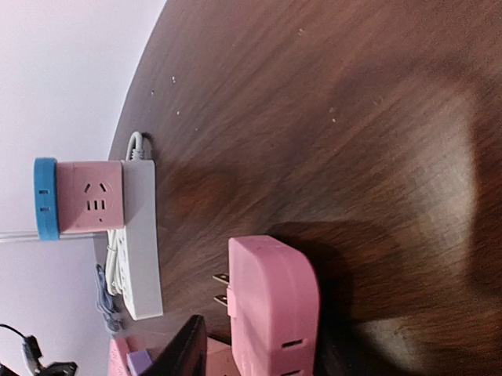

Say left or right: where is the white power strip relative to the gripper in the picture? left
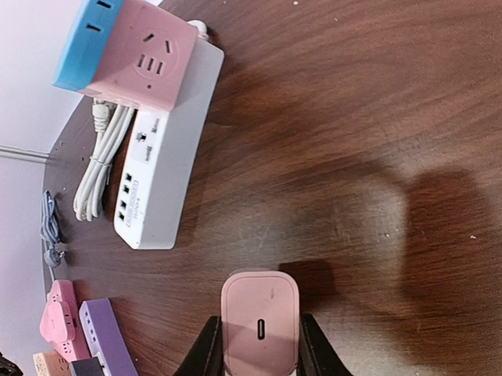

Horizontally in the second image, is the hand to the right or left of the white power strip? right
